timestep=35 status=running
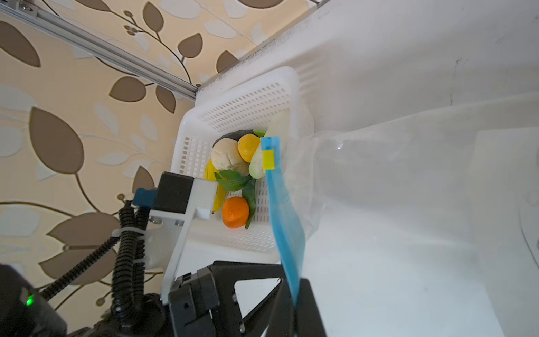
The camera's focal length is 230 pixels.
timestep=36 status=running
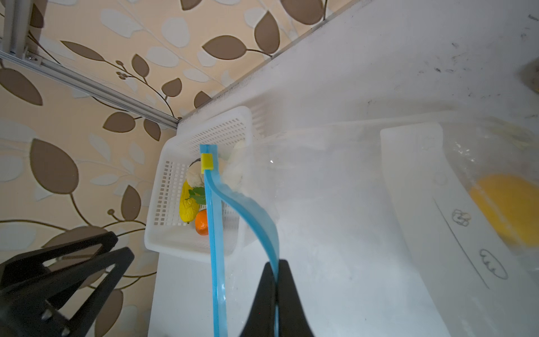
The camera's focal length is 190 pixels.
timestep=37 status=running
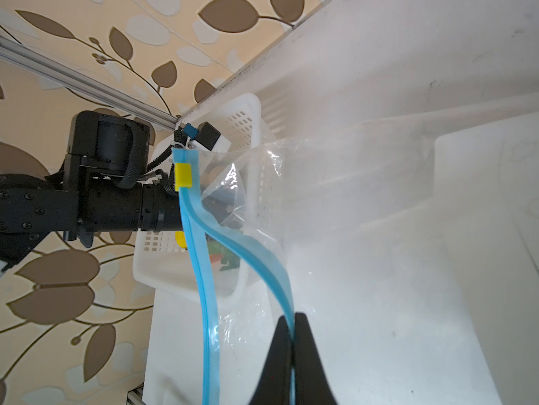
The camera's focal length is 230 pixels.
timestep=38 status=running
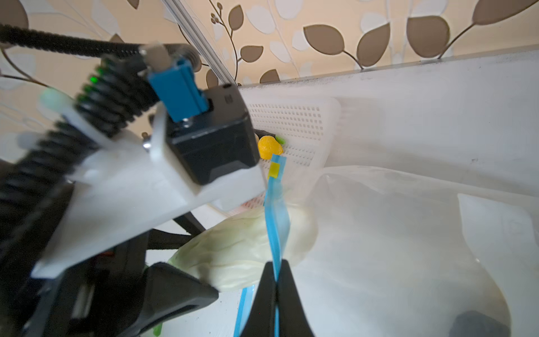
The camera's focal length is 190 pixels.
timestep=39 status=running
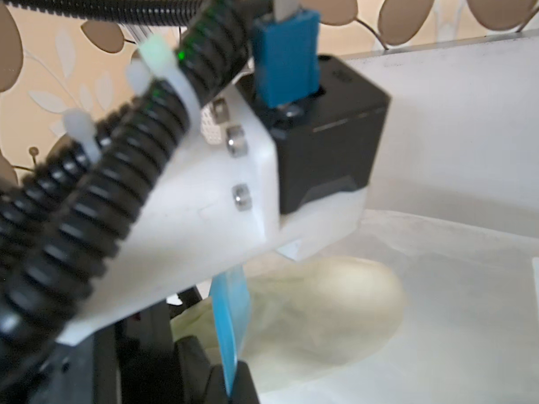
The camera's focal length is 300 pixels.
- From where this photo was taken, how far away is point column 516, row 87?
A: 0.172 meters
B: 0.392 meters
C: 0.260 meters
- B
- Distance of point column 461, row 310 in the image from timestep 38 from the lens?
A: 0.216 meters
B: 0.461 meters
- A
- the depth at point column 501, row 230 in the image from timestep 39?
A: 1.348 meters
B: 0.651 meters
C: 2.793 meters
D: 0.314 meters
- D
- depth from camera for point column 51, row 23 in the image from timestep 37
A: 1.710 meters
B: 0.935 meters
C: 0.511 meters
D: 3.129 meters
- C
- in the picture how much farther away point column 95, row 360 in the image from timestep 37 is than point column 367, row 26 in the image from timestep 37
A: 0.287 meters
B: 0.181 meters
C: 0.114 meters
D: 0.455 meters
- A
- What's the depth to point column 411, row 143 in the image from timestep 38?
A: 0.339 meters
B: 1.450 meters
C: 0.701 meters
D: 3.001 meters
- A
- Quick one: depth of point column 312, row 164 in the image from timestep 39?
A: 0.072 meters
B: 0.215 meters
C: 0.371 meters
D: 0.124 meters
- A
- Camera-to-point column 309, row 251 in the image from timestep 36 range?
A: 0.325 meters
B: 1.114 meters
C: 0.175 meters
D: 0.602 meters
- A
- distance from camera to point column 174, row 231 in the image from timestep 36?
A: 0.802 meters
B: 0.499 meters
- B
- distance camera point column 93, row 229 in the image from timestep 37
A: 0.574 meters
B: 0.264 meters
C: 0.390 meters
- B
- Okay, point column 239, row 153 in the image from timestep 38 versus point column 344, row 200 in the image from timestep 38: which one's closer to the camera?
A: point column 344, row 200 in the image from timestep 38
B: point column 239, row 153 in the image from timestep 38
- B
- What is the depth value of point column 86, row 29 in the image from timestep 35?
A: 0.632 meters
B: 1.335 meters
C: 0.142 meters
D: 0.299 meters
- A
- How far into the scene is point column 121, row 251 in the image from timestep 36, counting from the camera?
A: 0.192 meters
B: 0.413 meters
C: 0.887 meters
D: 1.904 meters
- A
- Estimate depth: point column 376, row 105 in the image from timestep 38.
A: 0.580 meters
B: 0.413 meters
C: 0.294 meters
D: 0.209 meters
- B
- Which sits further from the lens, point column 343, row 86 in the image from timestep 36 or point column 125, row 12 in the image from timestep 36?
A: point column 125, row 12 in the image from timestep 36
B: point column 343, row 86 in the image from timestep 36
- A
